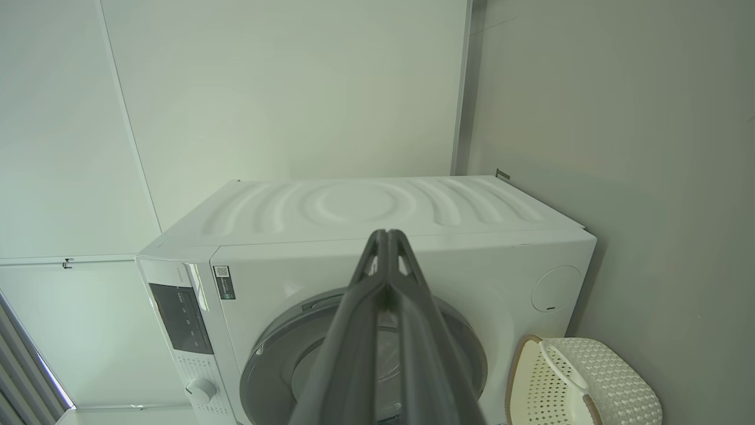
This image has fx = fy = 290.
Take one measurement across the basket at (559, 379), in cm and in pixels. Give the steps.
True size ≈ 24.5 cm
Opposite edges: (508, 379), (642, 379)
Size in pixels = 642 − 508 = 134 px
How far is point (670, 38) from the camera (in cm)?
42.4
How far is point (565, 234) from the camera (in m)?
0.571
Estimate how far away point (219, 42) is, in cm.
87.4
